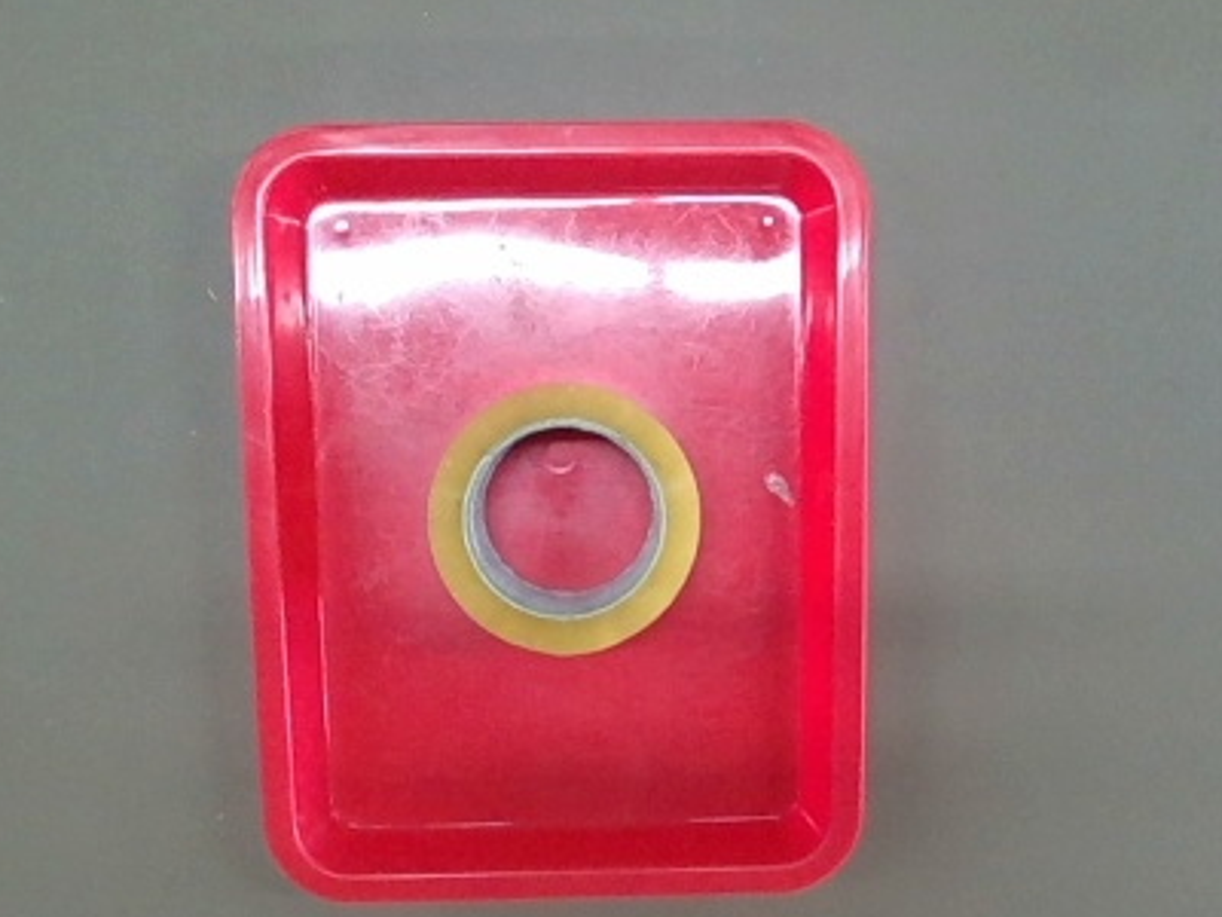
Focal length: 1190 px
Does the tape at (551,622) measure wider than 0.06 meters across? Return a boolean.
true
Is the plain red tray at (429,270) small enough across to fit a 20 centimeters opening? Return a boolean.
false
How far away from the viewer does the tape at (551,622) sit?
around 48.7 centimeters
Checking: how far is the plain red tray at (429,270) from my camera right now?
around 51.7 centimeters
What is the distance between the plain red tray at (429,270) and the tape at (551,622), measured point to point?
around 16.5 centimeters
